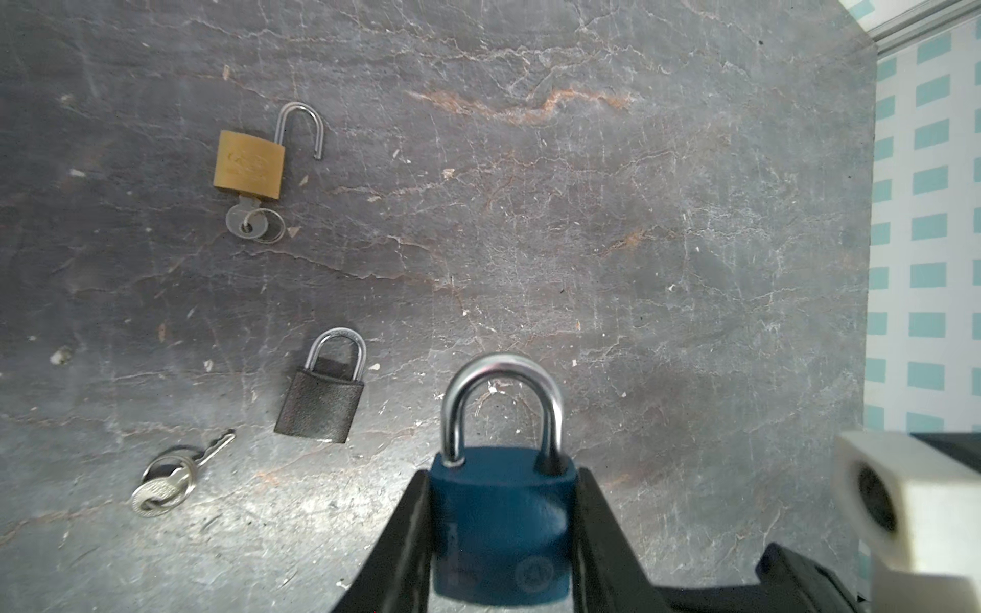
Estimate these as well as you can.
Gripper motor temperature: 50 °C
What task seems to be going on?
Picking up or placing padlocks.
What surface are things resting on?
A dark grey, marble-look surface.
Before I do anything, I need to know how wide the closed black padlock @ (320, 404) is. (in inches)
1.2 inches
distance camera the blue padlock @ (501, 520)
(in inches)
3.2 inches
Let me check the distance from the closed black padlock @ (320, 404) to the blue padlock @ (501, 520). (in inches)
4.7 inches
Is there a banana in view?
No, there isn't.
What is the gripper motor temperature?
50 °C
